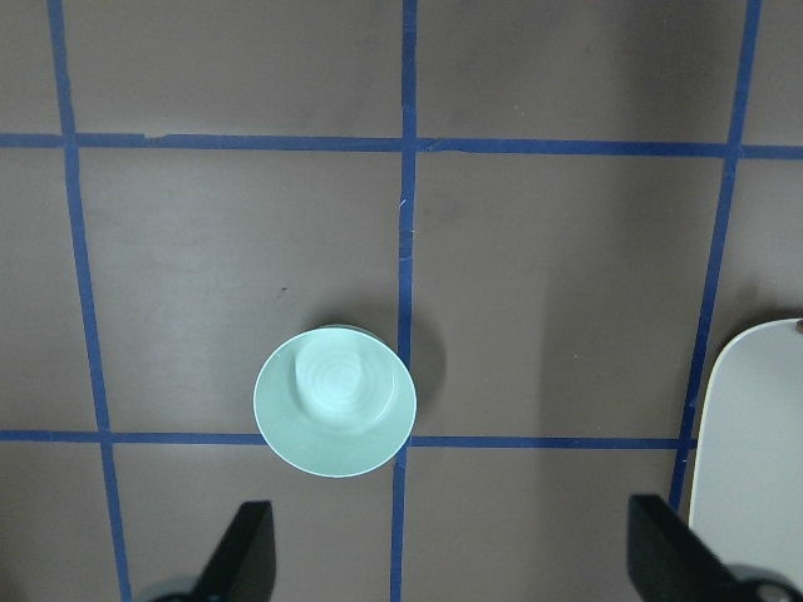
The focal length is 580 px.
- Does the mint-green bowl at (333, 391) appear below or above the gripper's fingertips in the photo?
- above
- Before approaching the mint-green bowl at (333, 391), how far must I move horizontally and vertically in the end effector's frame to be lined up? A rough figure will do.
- 7 cm left; 5 cm down
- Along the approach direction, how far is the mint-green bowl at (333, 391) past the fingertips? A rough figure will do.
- 30 cm
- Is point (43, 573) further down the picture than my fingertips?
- yes
